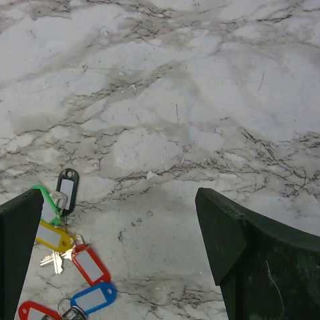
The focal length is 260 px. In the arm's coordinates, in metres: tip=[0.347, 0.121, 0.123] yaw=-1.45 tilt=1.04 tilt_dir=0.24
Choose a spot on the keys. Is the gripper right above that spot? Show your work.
Keys: pixel (77, 256)
Going straight down, the gripper lands at: (144, 196)
Error right in the picture ≈ -0.068 m
Error up in the picture ≈ -0.058 m
Picture right, in the arm's axes = (cos(yaw), sin(yaw)) = (cos(-1.45), sin(-1.45)) = (0.121, -0.993)
Picture up, in the arm's axes = (-sin(yaw), cos(yaw)) = (0.993, 0.121)
Move = error right × picture right + error up × picture up = -0.068 × (0.121, -0.993) + (-0.058) × (0.993, 0.121) = (-0.066, 0.061) m
New position = tip + move = (0.347, 0.121) + (-0.066, 0.061) = (0.281, 0.182) m
Length of the move = √((-0.066)² + 0.061²) = 0.090 m
Lined up (within 0.02 m)? 0.090 ≥ 0.02, so no
